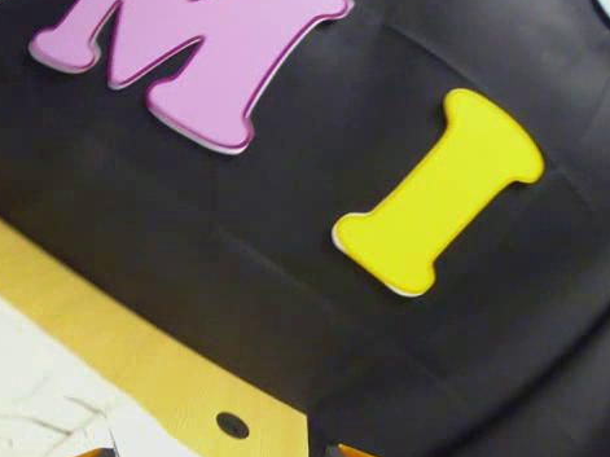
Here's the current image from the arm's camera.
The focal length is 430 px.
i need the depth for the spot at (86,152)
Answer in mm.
502 millimeters
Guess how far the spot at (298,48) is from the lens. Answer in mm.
464 millimeters
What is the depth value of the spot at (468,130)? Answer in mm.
495 millimeters
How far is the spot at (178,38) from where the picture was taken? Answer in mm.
451 millimeters
